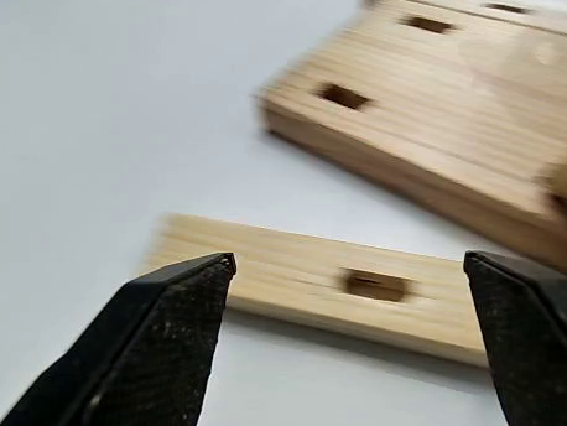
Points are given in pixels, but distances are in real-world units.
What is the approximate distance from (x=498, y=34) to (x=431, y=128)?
0.334 ft

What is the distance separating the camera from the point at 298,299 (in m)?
0.152

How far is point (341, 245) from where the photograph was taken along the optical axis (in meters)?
0.163

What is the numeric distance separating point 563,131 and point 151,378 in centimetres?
20.3

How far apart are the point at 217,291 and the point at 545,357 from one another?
0.231 feet

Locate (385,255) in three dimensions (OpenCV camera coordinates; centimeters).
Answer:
(4.3, 1.8, 15.4)

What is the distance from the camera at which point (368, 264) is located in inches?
6.05

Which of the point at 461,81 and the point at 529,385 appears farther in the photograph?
the point at 461,81

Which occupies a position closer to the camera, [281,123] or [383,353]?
[383,353]

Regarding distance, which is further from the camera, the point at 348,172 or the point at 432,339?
the point at 348,172

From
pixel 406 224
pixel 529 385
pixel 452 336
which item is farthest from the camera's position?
pixel 406 224

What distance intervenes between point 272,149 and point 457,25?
15.1 cm

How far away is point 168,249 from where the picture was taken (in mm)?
184

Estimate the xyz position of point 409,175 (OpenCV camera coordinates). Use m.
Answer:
(0.064, -0.019, 0.184)

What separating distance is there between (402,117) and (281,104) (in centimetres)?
7.1

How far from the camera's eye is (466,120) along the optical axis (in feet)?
0.625

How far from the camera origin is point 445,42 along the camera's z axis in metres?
0.241

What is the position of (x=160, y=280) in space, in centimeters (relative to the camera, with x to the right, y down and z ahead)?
(-2.3, 1.3, 7.5)

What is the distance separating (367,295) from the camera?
0.148 metres

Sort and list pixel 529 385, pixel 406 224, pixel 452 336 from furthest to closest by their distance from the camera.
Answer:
pixel 406 224
pixel 452 336
pixel 529 385

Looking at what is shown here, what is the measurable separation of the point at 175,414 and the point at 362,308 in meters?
0.088

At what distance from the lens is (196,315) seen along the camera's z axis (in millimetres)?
82

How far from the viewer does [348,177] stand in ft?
0.696
